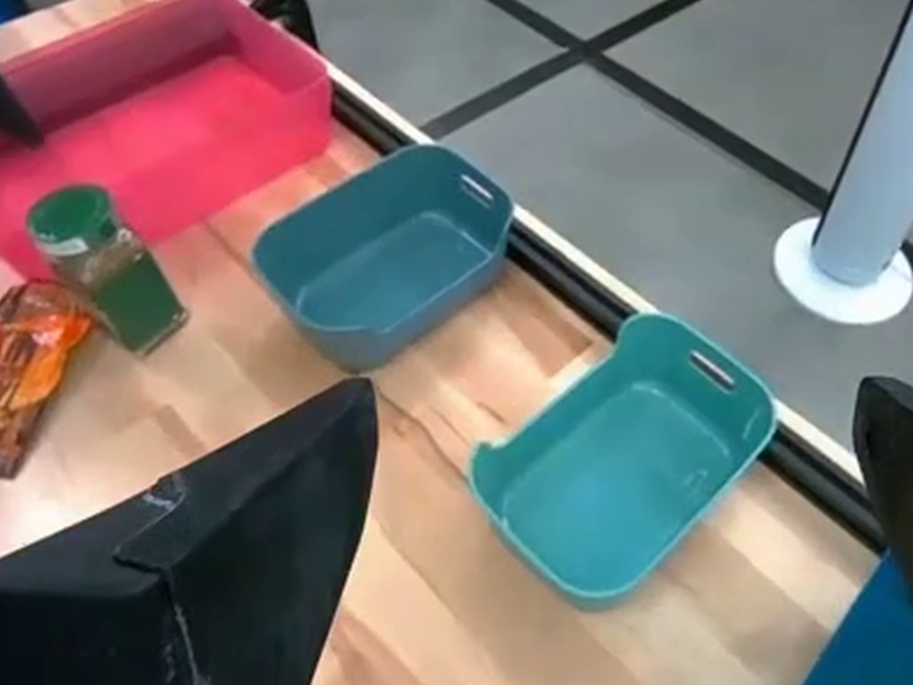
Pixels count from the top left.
<question>Where would the green-lidded jar land, top or bottom, once the image is given a quarter-turn counterclockwise?</question>
<answer>bottom</answer>
<question>Suppose you stand behind the camera facing the same way. Which shoulder, left or right, is the green-lidded jar closer to?</question>
<answer>left</answer>
